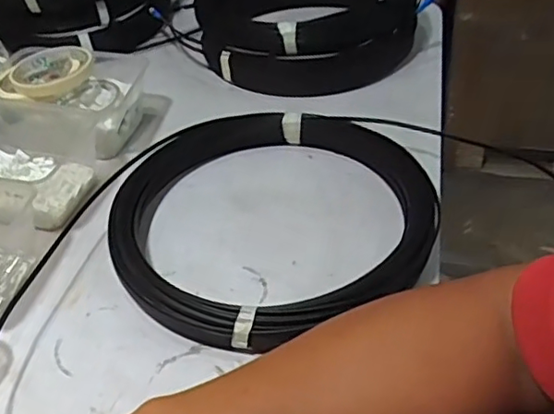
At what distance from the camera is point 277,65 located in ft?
2.300

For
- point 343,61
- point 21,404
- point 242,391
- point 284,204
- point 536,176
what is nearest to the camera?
point 242,391

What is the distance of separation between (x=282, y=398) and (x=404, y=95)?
1.619 feet

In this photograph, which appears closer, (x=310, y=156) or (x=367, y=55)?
(x=310, y=156)

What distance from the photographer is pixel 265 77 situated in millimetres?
713

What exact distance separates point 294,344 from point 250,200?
0.231 metres

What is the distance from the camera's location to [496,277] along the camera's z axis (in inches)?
15.61

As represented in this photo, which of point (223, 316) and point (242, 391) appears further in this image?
point (223, 316)

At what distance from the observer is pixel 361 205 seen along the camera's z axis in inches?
22.39

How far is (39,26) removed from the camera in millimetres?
772

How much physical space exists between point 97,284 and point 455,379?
30.4 centimetres

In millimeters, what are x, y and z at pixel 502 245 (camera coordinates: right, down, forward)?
(559, 97, 1529)

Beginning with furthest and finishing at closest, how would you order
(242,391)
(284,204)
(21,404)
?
(284,204) → (21,404) → (242,391)

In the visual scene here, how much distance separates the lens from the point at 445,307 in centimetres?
38.1

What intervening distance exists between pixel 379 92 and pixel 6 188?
0.434 m

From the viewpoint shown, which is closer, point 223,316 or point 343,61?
point 223,316

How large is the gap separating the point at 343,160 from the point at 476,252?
102.4 cm

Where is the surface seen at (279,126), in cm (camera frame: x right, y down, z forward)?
(0.2, -8.4, 62.7)

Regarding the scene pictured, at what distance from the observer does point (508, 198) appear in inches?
62.63

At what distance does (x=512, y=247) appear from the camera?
1.525 m

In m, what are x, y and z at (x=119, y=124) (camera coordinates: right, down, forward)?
(-0.168, -0.089, 0.628)

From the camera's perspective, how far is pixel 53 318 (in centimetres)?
48.8

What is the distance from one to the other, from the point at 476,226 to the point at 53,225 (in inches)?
48.25
